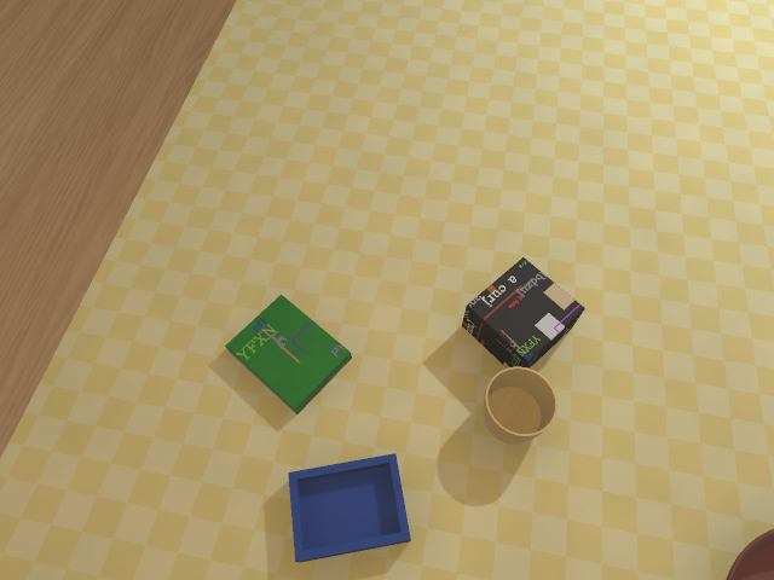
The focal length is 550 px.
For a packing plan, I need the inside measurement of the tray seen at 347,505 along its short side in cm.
4.9 cm.
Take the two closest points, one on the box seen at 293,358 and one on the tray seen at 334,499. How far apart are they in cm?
4.8 cm.
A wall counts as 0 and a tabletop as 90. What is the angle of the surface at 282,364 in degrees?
90°.
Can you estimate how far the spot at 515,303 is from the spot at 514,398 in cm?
7.8 cm.
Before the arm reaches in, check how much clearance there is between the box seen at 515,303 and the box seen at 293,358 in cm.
10.1 cm.
